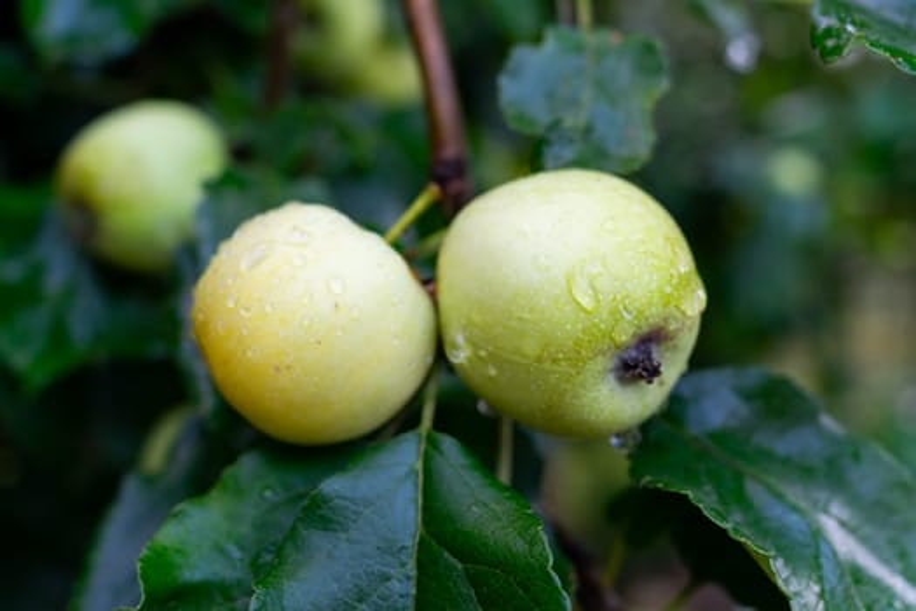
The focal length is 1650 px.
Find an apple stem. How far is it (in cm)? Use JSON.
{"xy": [505, 449], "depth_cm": 34.1}
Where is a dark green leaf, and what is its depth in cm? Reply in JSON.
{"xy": [587, 96], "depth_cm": 34.3}
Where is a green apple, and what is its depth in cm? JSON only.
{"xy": [569, 302], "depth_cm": 28.9}
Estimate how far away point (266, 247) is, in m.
0.302
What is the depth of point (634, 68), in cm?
34.8
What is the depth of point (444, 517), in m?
0.296
